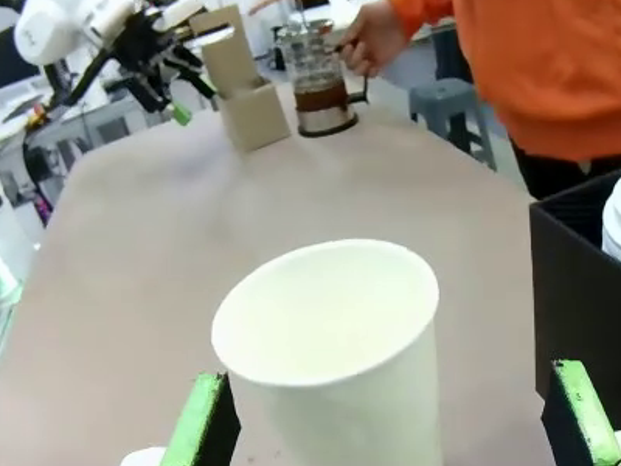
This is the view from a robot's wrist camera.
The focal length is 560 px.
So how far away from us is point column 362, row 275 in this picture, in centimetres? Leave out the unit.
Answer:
24.0
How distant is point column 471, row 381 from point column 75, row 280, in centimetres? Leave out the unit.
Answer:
49.9
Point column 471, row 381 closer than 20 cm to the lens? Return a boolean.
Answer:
false
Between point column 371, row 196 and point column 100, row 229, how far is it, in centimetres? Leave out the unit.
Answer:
40.2
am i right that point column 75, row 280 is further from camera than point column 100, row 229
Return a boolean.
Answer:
false
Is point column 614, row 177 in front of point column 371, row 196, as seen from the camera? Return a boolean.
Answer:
true
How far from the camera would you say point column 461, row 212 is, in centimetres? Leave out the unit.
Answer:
57.0
